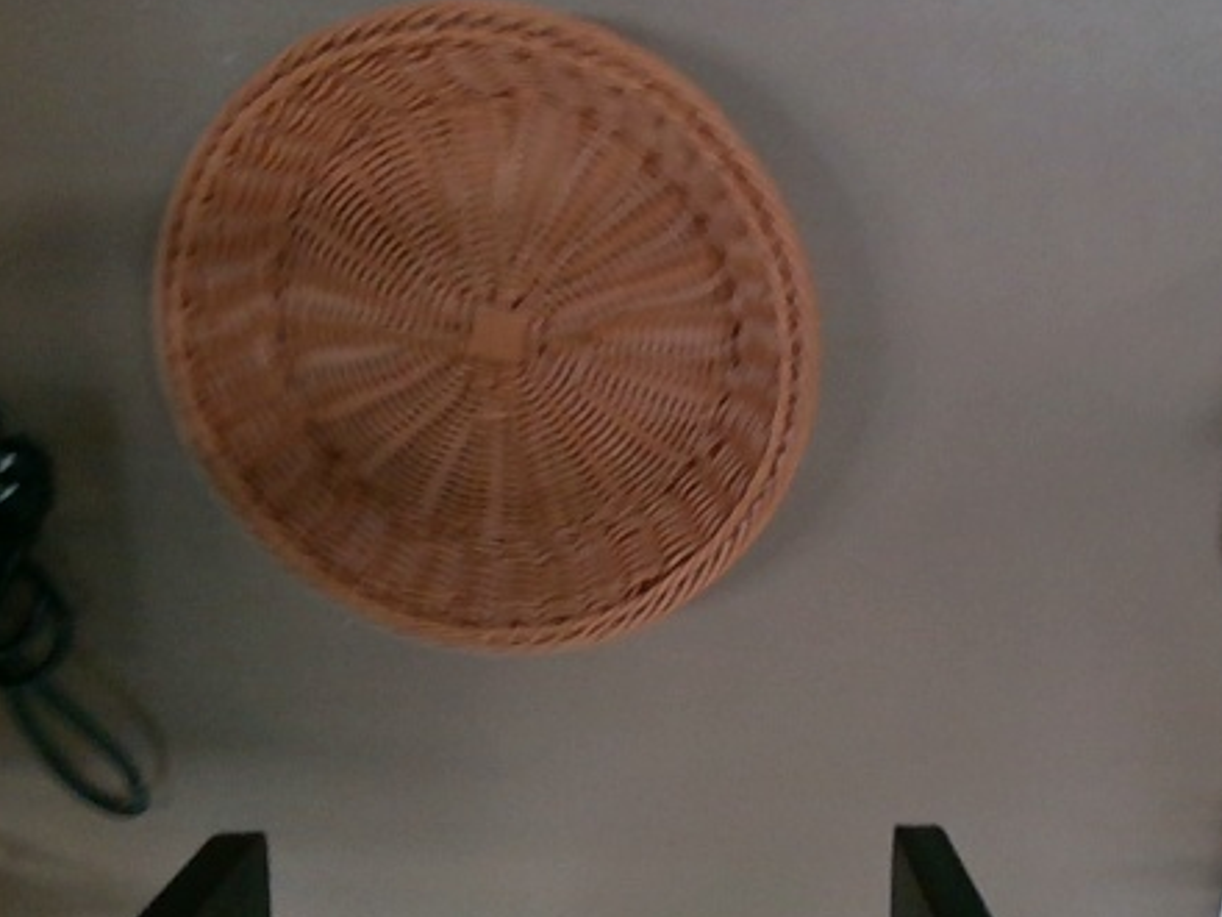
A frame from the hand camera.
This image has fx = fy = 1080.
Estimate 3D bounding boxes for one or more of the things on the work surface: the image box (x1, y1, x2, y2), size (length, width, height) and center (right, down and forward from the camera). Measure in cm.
1. round brown wicker basket: [158, 0, 819, 650], [28.3, 28.0, 5.5], [-5.2, -5.6, 50.5] cm

